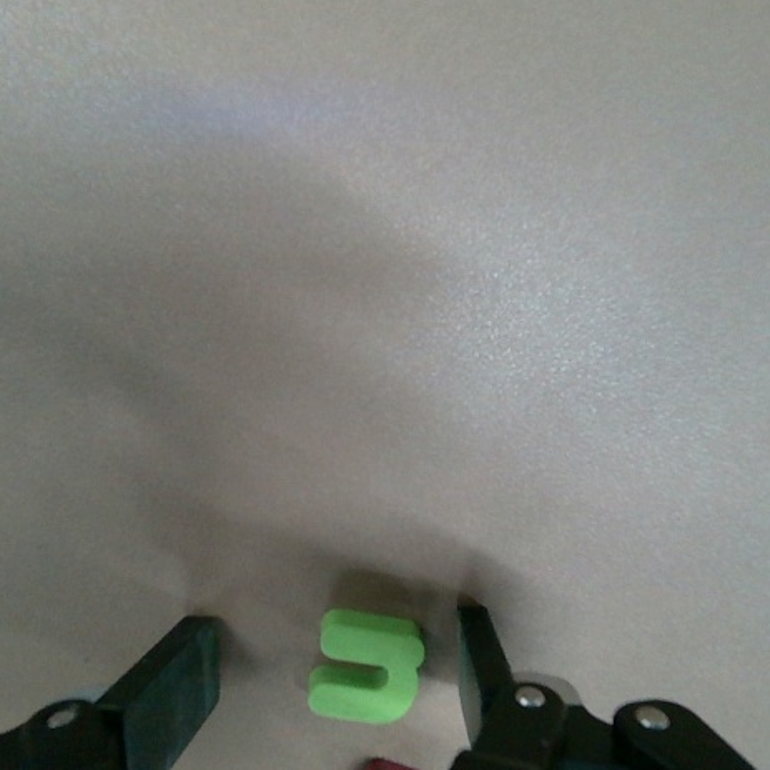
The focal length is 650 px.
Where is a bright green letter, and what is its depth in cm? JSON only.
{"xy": [370, 664], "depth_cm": 15.1}
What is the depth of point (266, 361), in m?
0.14
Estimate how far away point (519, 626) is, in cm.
15.3
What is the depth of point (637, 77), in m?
0.13
